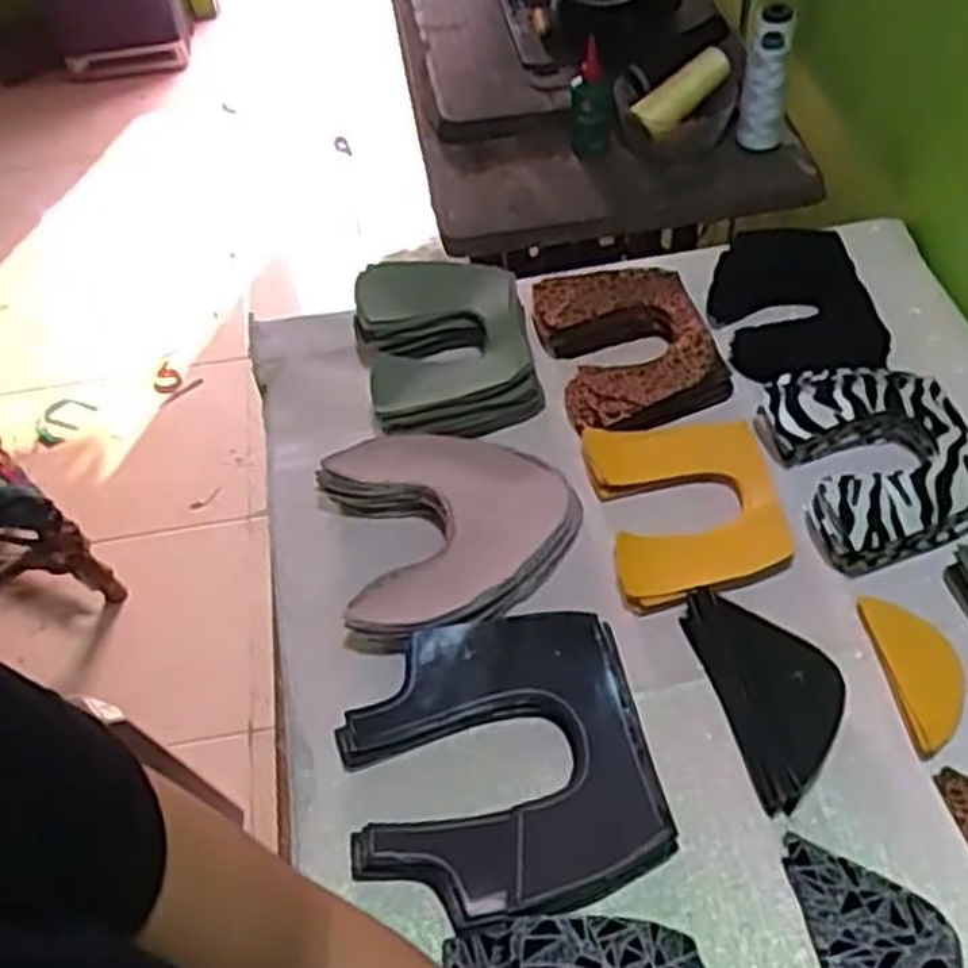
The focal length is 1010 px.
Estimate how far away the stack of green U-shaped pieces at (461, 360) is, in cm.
83.6
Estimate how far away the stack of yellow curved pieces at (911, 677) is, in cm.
64.6
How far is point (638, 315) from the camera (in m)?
0.826
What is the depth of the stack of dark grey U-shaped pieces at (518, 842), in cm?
61.9
